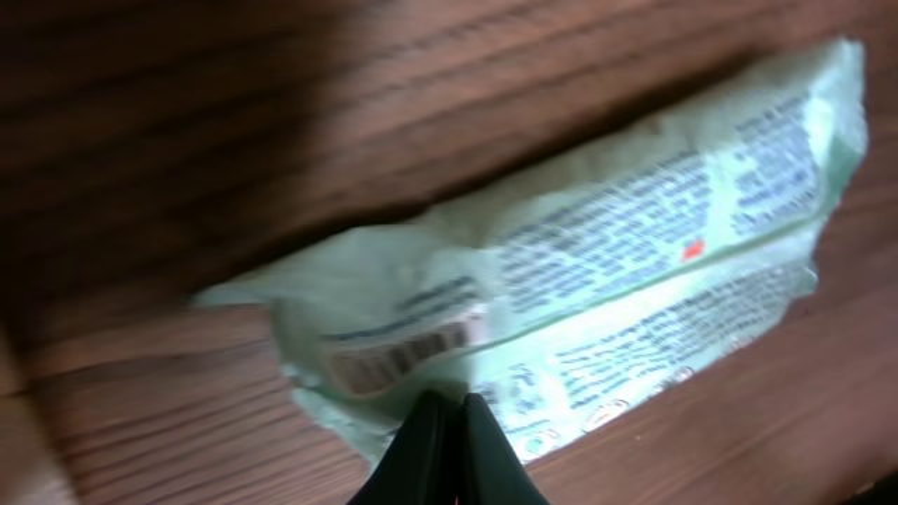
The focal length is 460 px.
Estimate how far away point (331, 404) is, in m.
0.087
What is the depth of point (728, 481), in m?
0.243
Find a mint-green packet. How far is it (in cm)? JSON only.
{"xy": [575, 282], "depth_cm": 8.5}
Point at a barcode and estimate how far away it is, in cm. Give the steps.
Position in the image: (369, 369)
Opposite edges: (337, 375), (480, 337)
Size in the image = √((480 - 337)² + (375 - 337)²) = 148 px
Physical size ≈ 2.7 cm
Depth = focal length · physical size / size in the image = 460 · 2.7 / 148 = 8.4 cm
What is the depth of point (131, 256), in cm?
7.3
